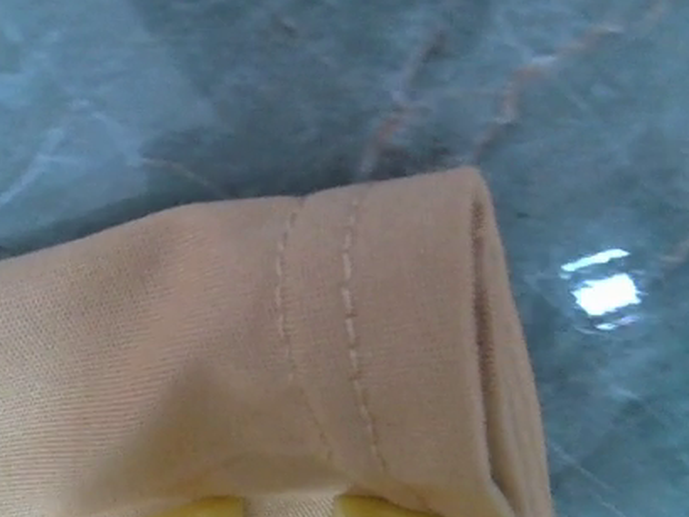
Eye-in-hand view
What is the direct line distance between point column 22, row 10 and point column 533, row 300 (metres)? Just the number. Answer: 0.064
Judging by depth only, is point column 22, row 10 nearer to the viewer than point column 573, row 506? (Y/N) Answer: Y
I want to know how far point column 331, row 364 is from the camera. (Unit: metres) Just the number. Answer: 0.070
